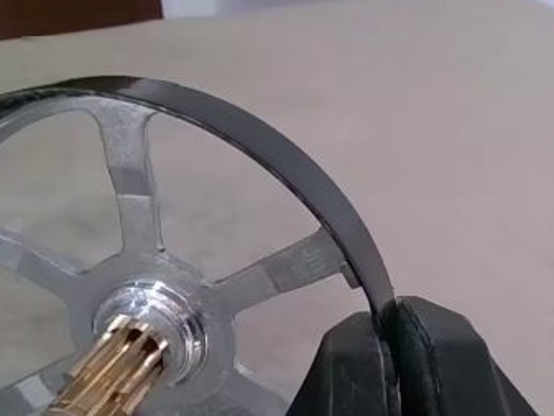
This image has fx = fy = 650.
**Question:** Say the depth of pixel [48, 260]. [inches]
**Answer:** It's about 4.5 inches away.

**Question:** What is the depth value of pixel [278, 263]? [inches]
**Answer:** That's 3.8 inches.

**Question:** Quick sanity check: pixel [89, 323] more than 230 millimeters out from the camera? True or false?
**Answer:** False.

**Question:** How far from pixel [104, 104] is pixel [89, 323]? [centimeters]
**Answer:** About 3.8 centimeters.

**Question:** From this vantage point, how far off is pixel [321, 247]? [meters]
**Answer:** It's 0.093 meters away.

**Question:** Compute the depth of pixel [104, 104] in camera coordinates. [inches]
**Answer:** 3.7 inches, roughly.

